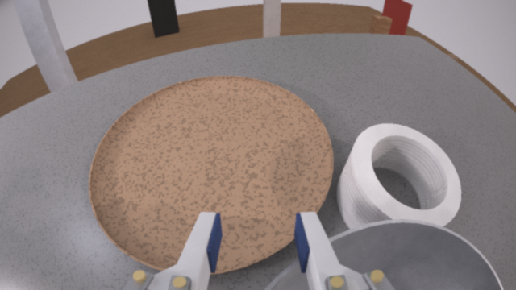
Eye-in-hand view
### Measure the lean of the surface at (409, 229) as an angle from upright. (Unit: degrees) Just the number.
7

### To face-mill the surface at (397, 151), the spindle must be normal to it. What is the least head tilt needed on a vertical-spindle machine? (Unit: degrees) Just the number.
90

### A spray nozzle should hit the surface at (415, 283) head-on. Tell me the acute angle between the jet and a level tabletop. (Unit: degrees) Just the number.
39

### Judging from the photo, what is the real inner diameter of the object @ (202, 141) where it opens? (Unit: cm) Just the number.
25

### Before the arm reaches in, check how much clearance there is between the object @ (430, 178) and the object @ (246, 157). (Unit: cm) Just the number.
1

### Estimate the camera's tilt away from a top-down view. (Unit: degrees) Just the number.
43

